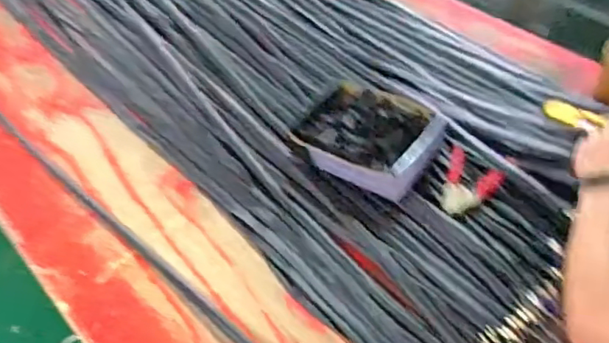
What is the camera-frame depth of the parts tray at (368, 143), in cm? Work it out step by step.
Opposite edges: (309, 107), (428, 166)
Actual span across the view ≈ 26.0 cm
Span in pixels = √((428 - 309)² + (166 - 107)²) = 133 px
Focal length ≈ 580 px
Depth = focal length · actual span / span in pixels = 580 · 26.0 / 133 = 113.4 cm
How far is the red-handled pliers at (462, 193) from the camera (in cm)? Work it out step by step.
Opposite edges: (454, 146), (457, 217)
Actual span across the view ≈ 13.1 cm
Span in pixels = √((457 - 454)² + (217 - 146)²) = 71 px
Depth = focal length · actual span / span in pixels = 580 · 13.1 / 71 = 107.0 cm
